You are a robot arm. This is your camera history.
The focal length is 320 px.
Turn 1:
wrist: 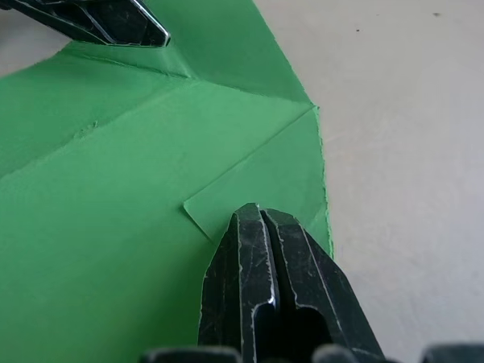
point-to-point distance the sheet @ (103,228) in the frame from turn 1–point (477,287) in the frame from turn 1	0.121 m
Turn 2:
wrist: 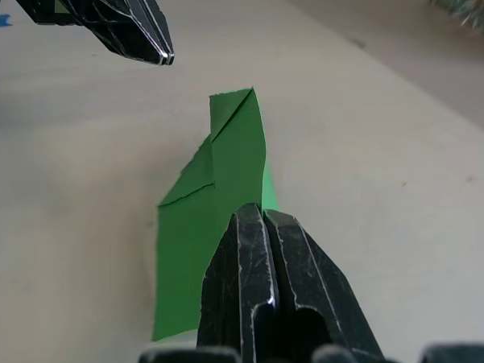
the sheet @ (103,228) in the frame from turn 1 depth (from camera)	0.102 m
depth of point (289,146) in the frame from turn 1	0.125 m
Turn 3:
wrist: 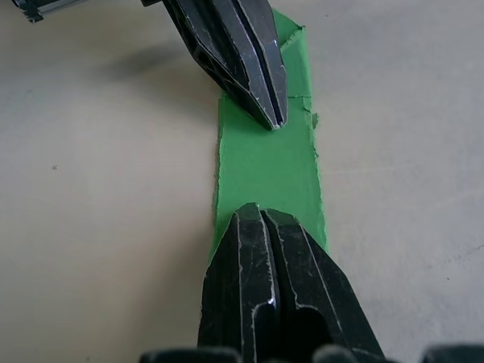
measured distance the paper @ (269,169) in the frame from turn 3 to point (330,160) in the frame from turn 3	0.024 m
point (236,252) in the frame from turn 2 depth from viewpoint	0.069 m
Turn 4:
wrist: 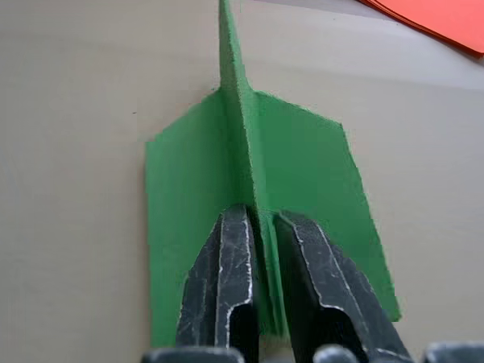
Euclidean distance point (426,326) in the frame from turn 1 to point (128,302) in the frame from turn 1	0.087 m
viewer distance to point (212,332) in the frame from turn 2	0.058 m
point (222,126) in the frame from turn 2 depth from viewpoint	0.143 m
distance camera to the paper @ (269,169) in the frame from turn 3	0.118 m
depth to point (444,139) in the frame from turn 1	0.131 m
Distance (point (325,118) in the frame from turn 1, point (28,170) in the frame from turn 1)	0.118 m
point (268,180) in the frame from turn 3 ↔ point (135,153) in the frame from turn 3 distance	0.054 m
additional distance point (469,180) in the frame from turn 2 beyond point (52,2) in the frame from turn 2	0.055 m
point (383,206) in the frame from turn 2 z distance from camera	0.184 m
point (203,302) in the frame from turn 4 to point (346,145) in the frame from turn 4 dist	0.116 m
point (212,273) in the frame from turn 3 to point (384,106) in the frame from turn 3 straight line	0.105 m
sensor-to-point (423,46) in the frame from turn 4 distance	0.224 m
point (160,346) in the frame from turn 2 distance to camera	0.128 m
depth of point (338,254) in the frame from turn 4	0.071 m
